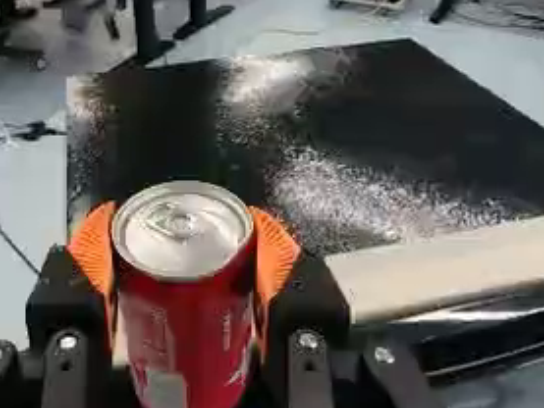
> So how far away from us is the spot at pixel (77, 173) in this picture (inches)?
15.7
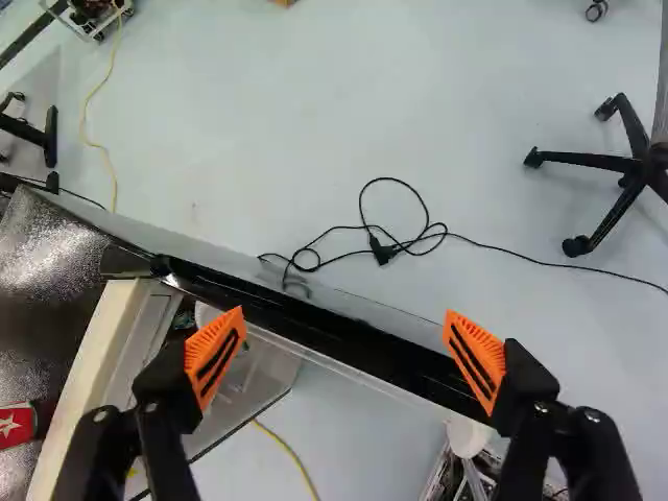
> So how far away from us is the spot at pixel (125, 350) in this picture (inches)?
13.1
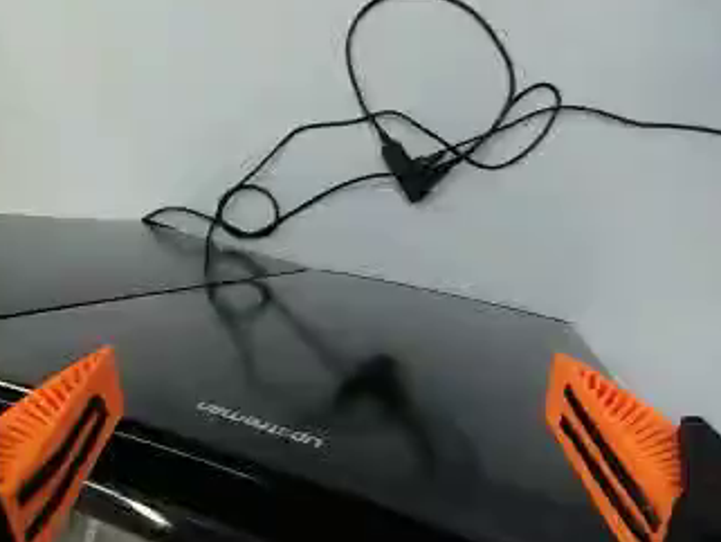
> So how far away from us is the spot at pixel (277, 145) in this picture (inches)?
41.9
